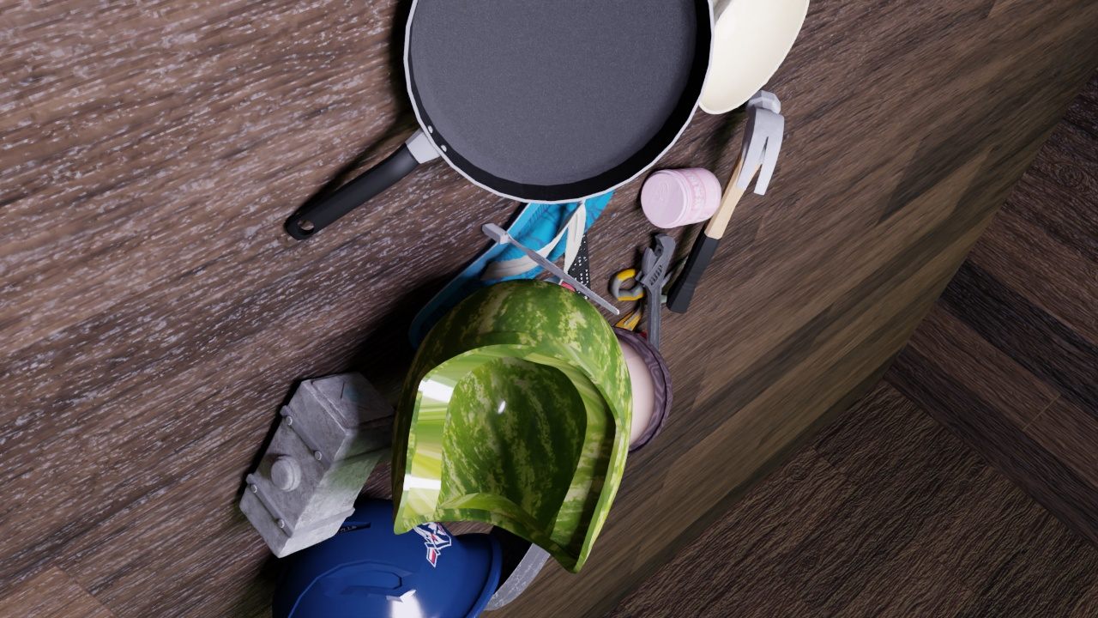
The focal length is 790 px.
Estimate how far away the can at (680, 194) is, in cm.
92.7
